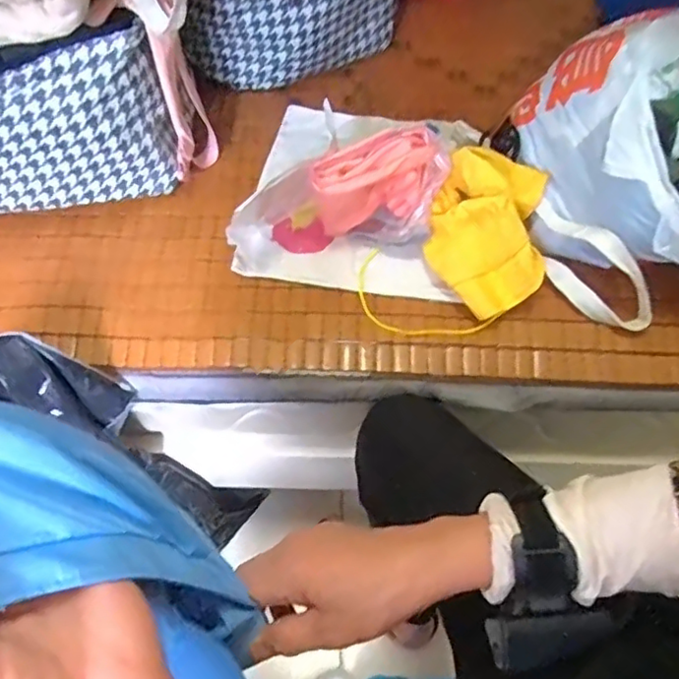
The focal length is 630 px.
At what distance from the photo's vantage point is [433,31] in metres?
1.080

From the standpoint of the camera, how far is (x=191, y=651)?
0.349 m

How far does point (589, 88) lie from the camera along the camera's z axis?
26.83 inches

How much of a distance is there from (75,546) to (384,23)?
2.961 feet

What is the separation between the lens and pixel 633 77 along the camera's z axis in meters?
0.635

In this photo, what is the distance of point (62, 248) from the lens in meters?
0.764

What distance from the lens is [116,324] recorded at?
712 millimetres

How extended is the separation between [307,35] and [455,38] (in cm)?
33.2

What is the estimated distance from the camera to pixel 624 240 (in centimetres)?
68.1

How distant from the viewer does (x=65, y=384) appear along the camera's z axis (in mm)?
653

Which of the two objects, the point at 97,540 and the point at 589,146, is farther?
the point at 589,146

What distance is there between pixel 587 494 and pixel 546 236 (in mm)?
429

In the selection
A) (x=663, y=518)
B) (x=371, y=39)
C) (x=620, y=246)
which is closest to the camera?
(x=663, y=518)

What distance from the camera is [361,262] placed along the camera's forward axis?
2.434 feet

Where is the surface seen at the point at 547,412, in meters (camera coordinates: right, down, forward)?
(0.238, 0.084, 0.722)

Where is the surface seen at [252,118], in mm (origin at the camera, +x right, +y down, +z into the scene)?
(-124, -314, 899)

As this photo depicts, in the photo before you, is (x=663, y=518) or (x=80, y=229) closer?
(x=663, y=518)

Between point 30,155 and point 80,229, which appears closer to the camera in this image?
point 30,155

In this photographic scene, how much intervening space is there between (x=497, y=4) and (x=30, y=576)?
106.4cm

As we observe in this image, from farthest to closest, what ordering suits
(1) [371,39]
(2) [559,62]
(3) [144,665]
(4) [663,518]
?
(1) [371,39] > (2) [559,62] > (4) [663,518] > (3) [144,665]

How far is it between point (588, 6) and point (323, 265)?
0.632 meters

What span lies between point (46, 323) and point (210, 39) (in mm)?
453

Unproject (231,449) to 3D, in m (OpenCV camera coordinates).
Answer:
(-0.143, 0.146, 0.835)
